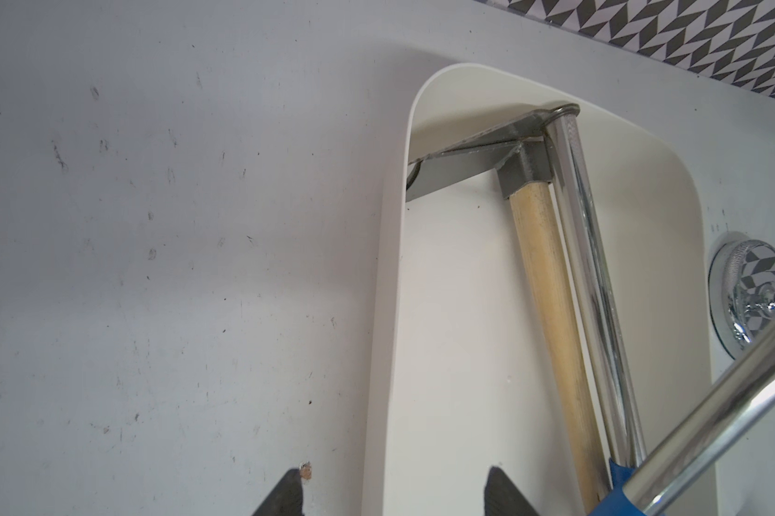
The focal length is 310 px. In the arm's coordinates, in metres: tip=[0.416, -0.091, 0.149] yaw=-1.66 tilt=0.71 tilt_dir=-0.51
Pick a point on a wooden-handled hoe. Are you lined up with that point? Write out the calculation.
Wooden-handled hoe: at (553, 314)
Spot straight below the gripper: (305, 397)
Offset right in the image ≈ 0.189 m
Offset up in the image ≈ 0.055 m
Image right, in the arm's axes = (cos(yaw), sin(yaw)) = (cos(-1.66), sin(-1.66)) = (-0.089, -0.996)
Image up, in the arm's axes = (-sin(yaw), cos(yaw)) = (0.996, -0.089)
Move = offset right × image right + offset up × image up = 0.189 × (-0.089, -0.996) + 0.055 × (0.996, -0.089) = (0.038, -0.193) m
New position = tip + move = (0.416, -0.091) + (0.038, -0.193) = (0.454, -0.284) m
Distance to move = √(0.038² + (-0.193)²) = 0.197 m
Lined up (within 0.02 m)? 0.197 ≥ 0.02, so no
